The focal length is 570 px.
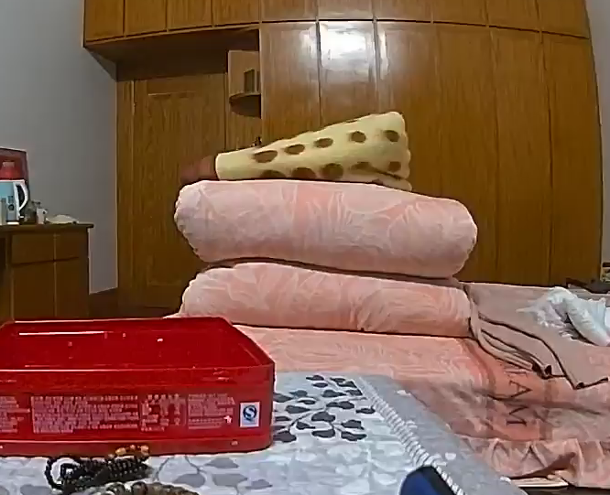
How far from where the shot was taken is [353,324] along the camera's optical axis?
1161mm

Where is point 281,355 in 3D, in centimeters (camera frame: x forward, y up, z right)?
(100.2, -19.3, -4.0)

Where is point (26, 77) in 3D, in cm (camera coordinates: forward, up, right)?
(307.1, 110.7, -165.3)

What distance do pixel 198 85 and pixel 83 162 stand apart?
1.050m

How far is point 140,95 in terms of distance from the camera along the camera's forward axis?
166.12 inches

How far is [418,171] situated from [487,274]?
77.1 cm

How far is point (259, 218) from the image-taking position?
3.848 feet

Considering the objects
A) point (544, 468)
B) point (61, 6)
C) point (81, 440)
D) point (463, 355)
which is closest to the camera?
point (81, 440)

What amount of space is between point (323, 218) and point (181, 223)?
12.35 inches

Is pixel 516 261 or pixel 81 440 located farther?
pixel 516 261

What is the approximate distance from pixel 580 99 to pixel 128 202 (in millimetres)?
3426

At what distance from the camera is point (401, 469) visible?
1.291 ft

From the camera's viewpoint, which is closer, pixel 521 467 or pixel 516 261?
pixel 521 467

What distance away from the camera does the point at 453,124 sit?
3.477 meters

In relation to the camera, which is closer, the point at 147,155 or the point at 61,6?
the point at 61,6

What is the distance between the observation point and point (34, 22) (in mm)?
3117

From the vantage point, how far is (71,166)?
3.628 meters

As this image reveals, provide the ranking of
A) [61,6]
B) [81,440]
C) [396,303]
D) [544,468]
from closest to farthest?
[81,440] → [544,468] → [396,303] → [61,6]

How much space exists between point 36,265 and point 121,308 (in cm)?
154.2

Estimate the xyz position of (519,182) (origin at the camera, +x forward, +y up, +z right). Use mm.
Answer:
(3435, 437, 1396)

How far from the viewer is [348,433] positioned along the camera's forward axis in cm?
46.8

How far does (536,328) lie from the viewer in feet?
3.481

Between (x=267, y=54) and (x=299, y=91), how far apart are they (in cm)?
33.7
